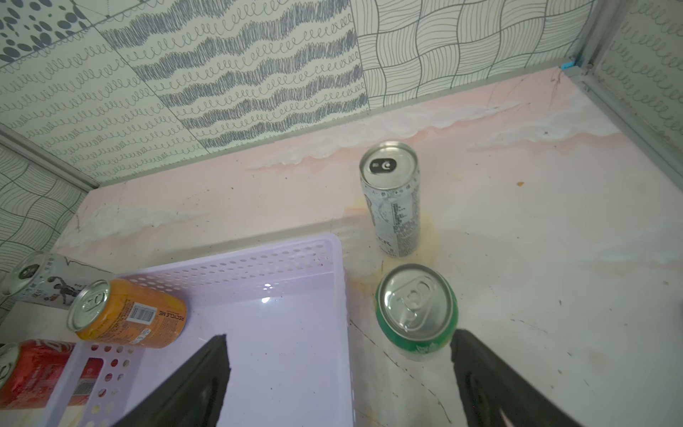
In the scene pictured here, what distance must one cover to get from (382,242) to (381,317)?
0.118 m

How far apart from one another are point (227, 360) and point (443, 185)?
0.348 metres

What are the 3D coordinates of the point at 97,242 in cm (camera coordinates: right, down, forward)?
(-52.9, 7.0, 52.4)

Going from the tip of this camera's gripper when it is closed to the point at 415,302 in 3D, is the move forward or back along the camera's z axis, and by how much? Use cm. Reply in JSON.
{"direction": "forward", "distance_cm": 9.0}

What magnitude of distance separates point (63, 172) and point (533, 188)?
1039 millimetres

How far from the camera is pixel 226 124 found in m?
0.546

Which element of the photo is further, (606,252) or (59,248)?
(59,248)

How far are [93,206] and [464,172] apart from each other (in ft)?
2.789

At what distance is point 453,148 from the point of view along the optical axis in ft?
1.293

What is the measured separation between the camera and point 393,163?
0.723ft

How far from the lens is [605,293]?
24.6 centimetres

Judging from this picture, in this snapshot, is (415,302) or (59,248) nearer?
(415,302)

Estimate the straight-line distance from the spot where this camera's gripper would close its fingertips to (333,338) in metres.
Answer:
0.218

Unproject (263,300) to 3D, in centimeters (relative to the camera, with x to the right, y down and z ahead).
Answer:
(-10.7, 12.3, 34.3)

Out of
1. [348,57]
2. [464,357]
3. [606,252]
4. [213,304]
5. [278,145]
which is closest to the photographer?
[464,357]

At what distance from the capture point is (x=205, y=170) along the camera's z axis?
55.6 centimetres

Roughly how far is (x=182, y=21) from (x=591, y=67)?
722mm

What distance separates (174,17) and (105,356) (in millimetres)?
475

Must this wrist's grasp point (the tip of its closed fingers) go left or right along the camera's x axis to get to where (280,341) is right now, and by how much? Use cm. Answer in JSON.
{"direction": "left", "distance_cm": 7.5}

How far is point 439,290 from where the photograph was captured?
185 millimetres

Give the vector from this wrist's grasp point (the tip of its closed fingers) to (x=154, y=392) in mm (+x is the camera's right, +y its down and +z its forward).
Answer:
(-52, -3, -28)

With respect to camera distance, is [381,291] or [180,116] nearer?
[381,291]

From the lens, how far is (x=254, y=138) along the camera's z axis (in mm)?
579

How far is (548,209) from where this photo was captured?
30.3cm

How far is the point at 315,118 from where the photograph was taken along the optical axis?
540 mm

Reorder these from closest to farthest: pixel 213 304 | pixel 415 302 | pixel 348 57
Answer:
pixel 415 302
pixel 213 304
pixel 348 57

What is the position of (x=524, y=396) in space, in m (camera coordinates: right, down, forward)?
(0.048, 0.045, 0.062)
